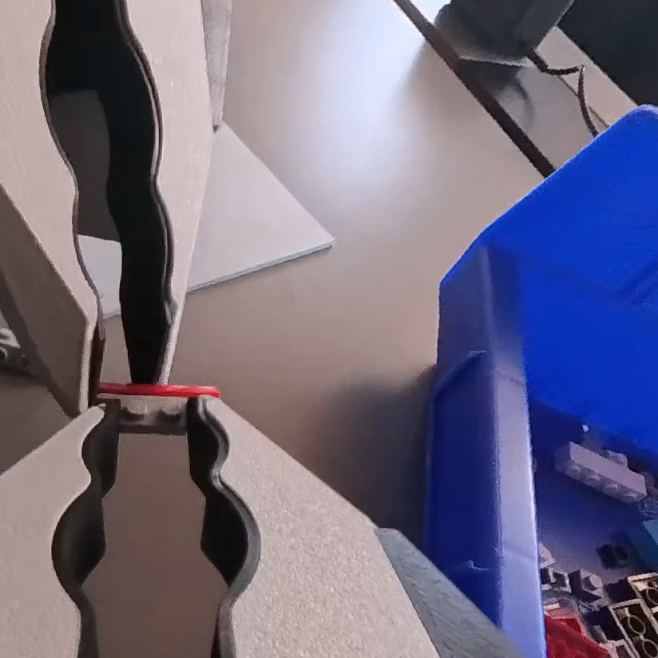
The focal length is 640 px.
pixel (5,635) camera distance - 6.4 centimetres
nearest pick (pixel (414,361), pixel (159,366)) - pixel (159,366)
how much farther pixel (322,455) is than pixel (425,596) - 14.1 centimetres
